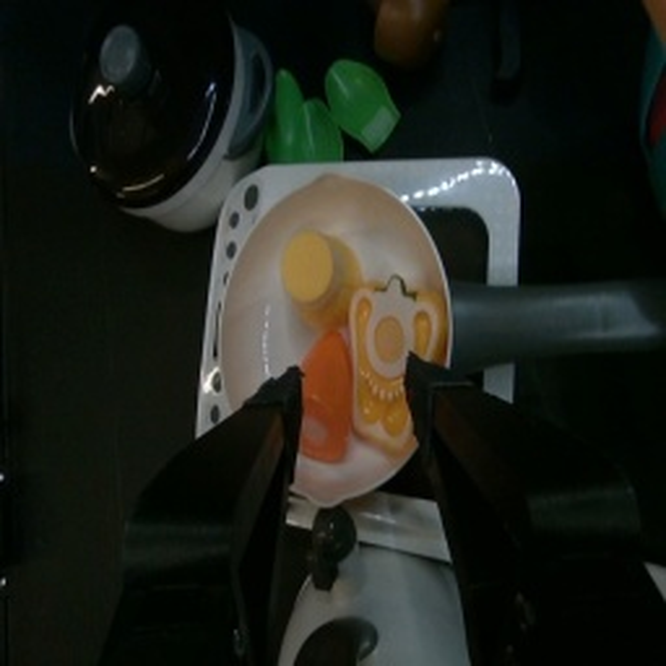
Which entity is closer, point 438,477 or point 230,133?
point 438,477

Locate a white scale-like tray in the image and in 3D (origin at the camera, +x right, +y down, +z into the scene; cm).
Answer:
(485, 217), at (7.7, -4.4, 20.5)

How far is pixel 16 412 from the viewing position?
1.043 ft

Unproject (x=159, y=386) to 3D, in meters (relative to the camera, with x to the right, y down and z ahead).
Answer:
(-0.120, 0.027, 0.283)

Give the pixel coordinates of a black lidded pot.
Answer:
(162, 113)

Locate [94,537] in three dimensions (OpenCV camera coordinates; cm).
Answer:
(-16.3, 10.4, 27.8)

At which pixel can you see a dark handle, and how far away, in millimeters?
[578,321], 174 millimeters

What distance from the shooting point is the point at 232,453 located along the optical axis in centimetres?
8.9

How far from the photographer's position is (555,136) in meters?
0.231

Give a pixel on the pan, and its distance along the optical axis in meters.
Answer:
(334,310), 0.198 meters

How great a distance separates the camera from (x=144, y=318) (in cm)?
29.6

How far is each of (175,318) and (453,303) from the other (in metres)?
0.196

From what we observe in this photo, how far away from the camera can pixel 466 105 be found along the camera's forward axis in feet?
0.819

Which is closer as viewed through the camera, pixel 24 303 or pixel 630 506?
pixel 630 506

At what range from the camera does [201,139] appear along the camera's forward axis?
229mm

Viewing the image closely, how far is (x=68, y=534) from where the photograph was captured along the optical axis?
0.284m

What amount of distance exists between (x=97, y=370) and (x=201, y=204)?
13.1cm

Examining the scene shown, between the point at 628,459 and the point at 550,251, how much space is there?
0.287 ft

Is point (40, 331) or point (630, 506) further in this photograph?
point (40, 331)

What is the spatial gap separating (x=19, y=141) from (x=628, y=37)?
47.9 cm

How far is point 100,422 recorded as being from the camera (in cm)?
29.2
